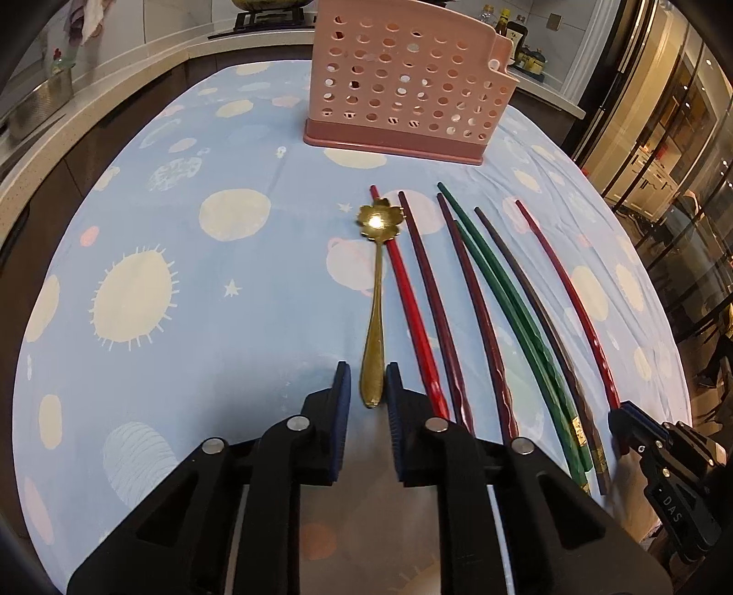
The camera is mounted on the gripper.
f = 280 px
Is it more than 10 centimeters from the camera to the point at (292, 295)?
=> yes
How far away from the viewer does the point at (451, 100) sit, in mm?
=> 193 millimeters
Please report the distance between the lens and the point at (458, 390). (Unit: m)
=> 0.129 meters
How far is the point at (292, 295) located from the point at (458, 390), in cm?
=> 9.7 centimeters
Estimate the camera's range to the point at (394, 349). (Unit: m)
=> 0.137 meters
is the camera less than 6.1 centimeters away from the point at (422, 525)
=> no
